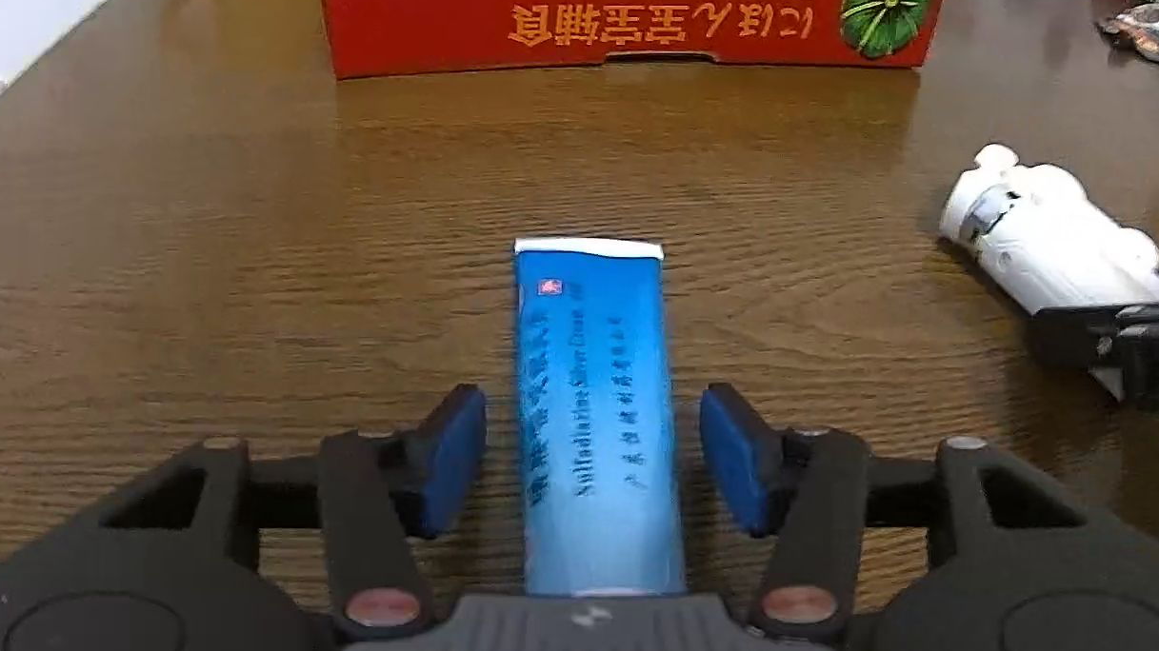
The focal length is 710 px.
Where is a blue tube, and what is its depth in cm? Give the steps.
Pixel: (595, 412)
Edge pixels: (517, 420), (674, 412)
Span in the image = √((674 - 517)² + (420 - 412)²) = 157 px
Real span ≈ 3.5 cm
Distance from the camera = focal length · real span / span in the image = 710 · 3.5 / 157 = 15.8 cm
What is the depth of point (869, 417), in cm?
18.1
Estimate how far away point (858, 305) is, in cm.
21.7
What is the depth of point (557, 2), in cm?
31.9
